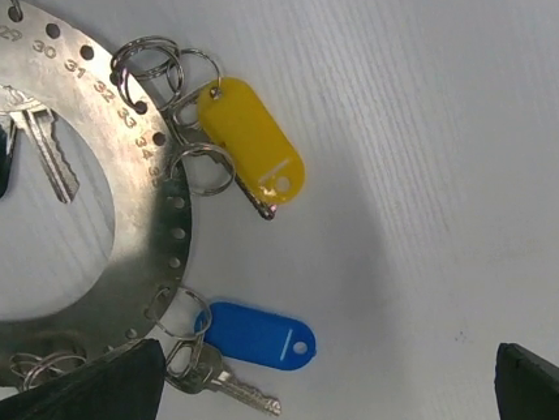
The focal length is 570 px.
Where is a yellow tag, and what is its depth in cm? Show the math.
Pixel: (236, 120)
Endpoints: (230, 155), (276, 122)
Size in pixels = √((276 − 230)² + (155 − 122)²) = 57 px
Real size ≈ 2.0 cm
Depth = focal length × real size / size in pixels = 570 × 2.0 / 57 = 20.0 cm
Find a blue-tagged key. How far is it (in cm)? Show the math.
Pixel: (258, 337)
Endpoints: (210, 325), (315, 351)
Size in pixels = √((315 − 210)² + (351 − 325)²) = 108 px
Real size ≈ 4.4 cm
Depth = focal length × real size / size in pixels = 570 × 4.4 / 108 = 23.2 cm
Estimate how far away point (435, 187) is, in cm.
22.1
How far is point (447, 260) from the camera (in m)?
0.231
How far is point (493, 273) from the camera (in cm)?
23.6
